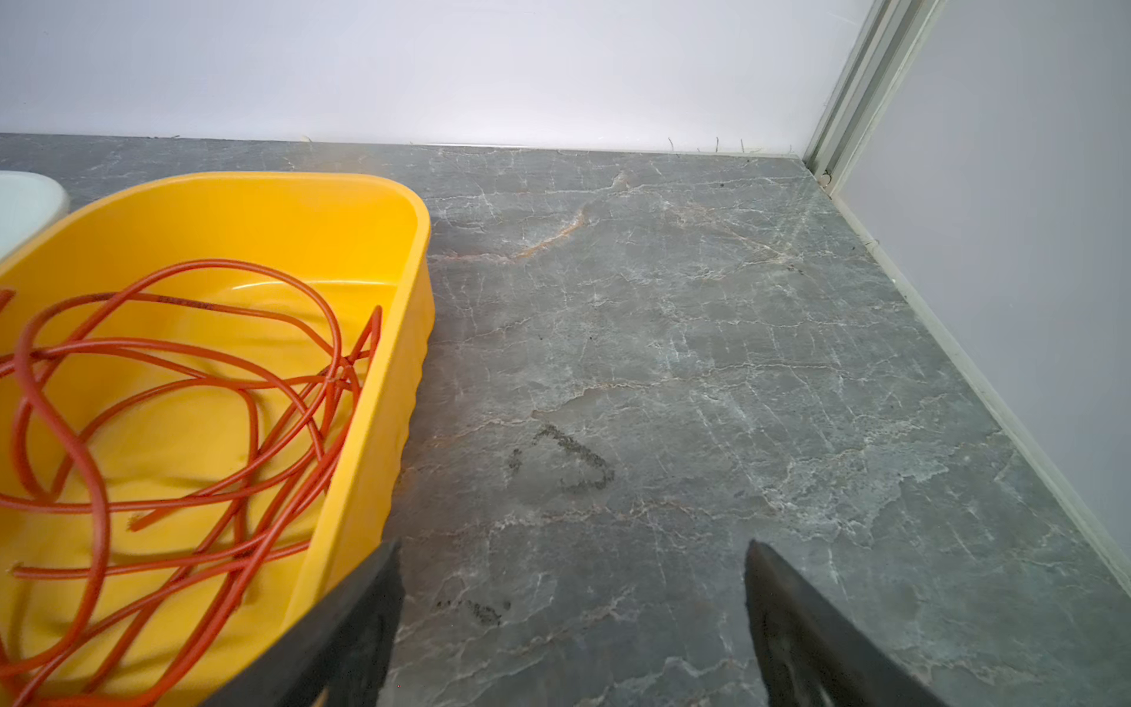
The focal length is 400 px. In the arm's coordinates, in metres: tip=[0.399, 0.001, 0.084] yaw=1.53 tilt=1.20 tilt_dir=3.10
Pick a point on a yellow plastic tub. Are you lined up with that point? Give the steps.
Yellow plastic tub: pixel (339, 229)
Where the gripper would land, going straight down: (565, 622)
Offset right in the picture ≈ -0.129 m
Offset up in the picture ≈ 0.167 m
Picture right, in the arm's axes = (cos(yaw), sin(yaw)) = (cos(1.53), sin(1.53)) = (0.041, 0.999)
Picture up, in the arm's axes = (-sin(yaw), cos(yaw)) = (-0.999, 0.041)
Move = offset right × picture right + offset up × picture up = -0.129 × (0.041, 0.999) + 0.167 × (-0.999, 0.041) = (-0.172, -0.122) m
New position = tip + move = (0.399, 0.001) + (-0.172, -0.122) = (0.227, -0.121) m
Distance to move = √((-0.172)² + (-0.122)²) = 0.211 m
Lined up (within 0.02 m)? 0.211 ≥ 0.02, so no
